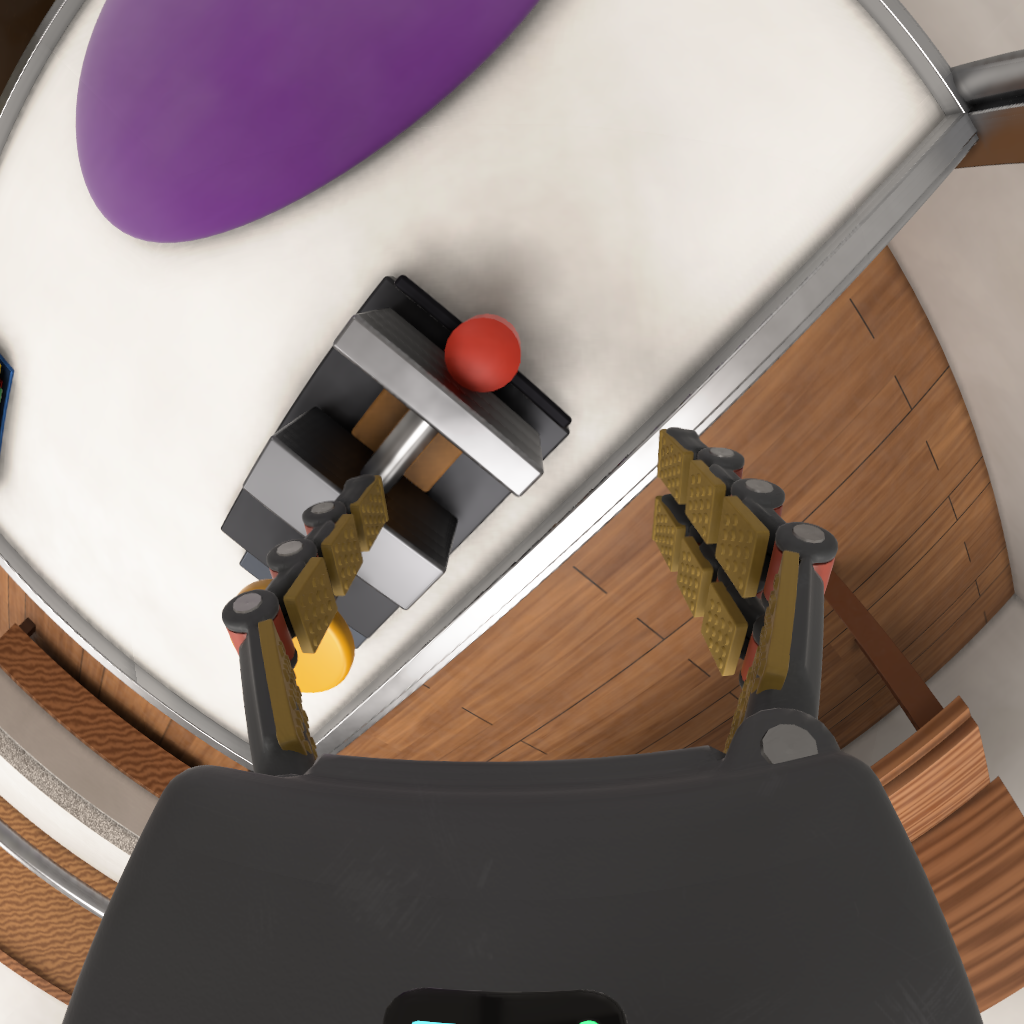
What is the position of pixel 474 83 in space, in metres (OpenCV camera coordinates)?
(-0.017, -0.190, 0.161)

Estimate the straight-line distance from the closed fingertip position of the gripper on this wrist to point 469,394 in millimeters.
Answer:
48

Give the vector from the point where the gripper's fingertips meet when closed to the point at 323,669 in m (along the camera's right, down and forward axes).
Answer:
(-0.084, 0.070, 0.026)

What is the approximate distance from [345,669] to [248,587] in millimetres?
54

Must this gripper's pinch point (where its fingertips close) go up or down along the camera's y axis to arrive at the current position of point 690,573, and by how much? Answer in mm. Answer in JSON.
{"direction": "down", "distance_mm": 21}

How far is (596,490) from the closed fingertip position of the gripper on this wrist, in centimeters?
7.1

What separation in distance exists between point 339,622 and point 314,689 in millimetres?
42

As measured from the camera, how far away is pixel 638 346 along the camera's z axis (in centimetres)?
21.5

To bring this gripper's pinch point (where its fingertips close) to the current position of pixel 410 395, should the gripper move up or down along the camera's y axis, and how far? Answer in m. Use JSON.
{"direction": "up", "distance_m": 0.038}

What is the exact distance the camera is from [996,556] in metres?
1.258

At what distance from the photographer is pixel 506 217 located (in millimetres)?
191

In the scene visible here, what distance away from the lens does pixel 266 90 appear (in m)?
0.139

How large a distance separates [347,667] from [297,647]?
23 millimetres

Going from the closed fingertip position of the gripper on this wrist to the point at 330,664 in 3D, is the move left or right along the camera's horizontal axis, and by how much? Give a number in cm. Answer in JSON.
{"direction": "left", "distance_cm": 8.0}

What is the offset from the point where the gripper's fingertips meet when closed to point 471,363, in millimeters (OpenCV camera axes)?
(-17, -51, 2)

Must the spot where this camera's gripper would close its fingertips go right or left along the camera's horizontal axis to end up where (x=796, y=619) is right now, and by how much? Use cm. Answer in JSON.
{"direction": "right", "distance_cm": 4.5}

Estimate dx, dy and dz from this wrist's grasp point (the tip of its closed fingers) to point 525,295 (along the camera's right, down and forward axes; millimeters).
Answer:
(3, -94, 37)

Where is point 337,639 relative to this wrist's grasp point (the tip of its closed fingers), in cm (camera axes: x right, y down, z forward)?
(-7.3, 5.4, 1.9)

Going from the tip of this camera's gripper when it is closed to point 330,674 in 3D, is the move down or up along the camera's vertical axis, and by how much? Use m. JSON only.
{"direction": "down", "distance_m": 0.073}

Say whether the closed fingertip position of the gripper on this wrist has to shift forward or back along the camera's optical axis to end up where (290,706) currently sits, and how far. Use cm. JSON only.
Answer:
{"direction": "back", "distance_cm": 9.0}
